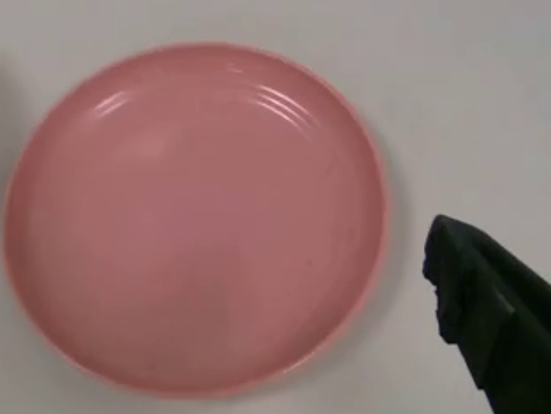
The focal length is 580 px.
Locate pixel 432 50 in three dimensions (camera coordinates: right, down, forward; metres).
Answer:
(0.074, -0.077, 0.309)

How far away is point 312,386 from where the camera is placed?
23.7cm

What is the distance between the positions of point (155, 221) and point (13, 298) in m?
0.077

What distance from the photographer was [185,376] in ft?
0.780

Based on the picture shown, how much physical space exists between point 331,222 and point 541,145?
0.335ft

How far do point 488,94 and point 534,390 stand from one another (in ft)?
0.744

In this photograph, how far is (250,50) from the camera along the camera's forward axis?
28.6 cm

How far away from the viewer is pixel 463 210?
10.71 inches

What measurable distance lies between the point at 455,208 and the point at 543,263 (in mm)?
41

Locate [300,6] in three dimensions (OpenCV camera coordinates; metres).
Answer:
(0.011, -0.107, 0.322)

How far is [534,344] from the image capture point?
0.094m

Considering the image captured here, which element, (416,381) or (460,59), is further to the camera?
(460,59)

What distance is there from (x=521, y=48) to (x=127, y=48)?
0.646 feet

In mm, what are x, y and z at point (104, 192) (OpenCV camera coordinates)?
(-84, -7, 274)

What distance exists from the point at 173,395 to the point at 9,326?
85 millimetres

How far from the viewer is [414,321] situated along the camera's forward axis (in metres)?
0.250

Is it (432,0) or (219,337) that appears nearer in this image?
(219,337)

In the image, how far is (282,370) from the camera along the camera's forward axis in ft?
0.754

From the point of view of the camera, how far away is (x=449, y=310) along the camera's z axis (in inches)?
4.73

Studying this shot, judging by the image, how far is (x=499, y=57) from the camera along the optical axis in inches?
12.08
